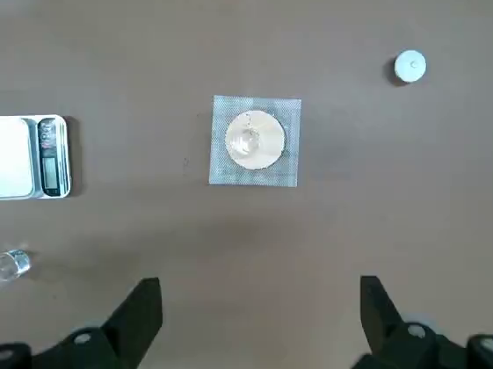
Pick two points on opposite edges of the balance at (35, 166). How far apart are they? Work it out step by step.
Physical size: about 14.5 cm
Endpoints: (34, 115), (36, 197)
Size in pixels = sqrt((36 - 34)^2 + (197 - 115)^2) = 82 px
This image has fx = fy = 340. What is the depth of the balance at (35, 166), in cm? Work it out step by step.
Distance from the camera = focal length * physical size / size in pixels = 340 * 14.5 / 82 = 60.1 cm
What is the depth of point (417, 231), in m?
0.606
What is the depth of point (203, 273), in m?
0.623
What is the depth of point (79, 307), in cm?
63.5
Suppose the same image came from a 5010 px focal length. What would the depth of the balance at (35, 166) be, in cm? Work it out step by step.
Distance from the camera = focal length * physical size / size in pixels = 5010 * 14.5 / 82 = 885.9 cm
